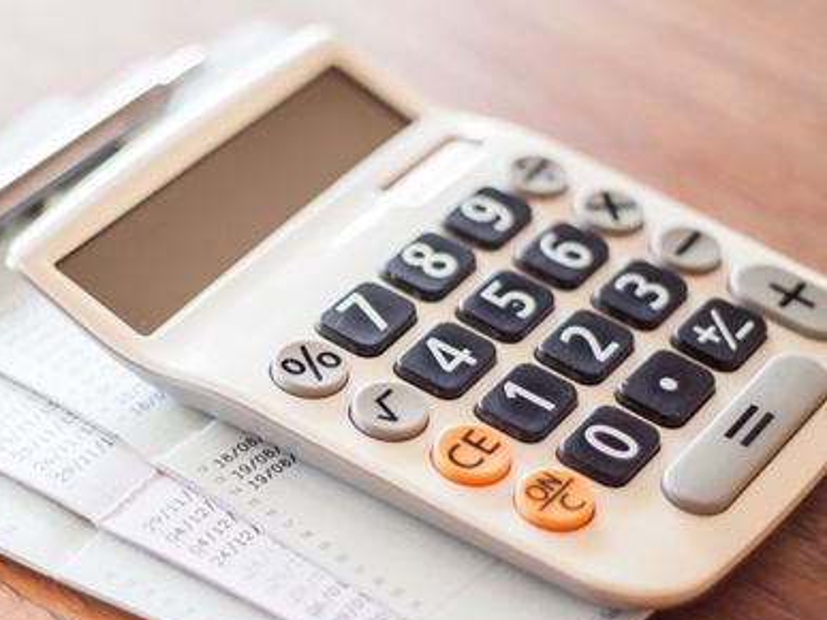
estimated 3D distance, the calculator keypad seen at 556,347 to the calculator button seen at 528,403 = 18 millimeters
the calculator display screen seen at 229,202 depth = 552 millimeters
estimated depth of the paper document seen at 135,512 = 514 millimeters
